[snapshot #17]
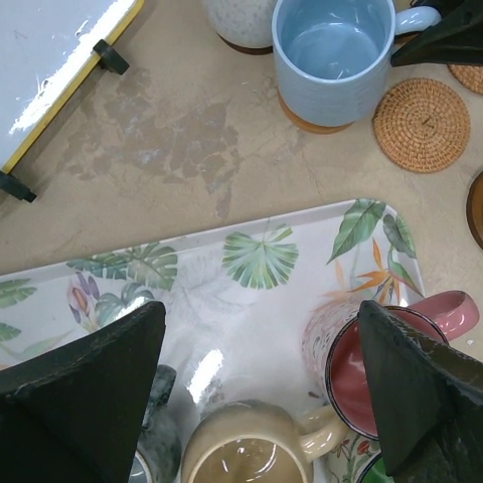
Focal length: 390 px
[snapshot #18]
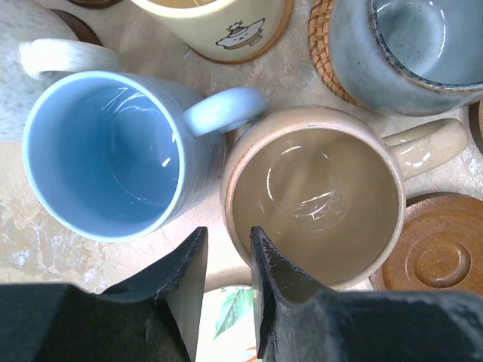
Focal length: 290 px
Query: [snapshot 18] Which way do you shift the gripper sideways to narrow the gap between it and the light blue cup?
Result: left
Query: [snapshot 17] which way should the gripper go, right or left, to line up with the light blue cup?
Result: right
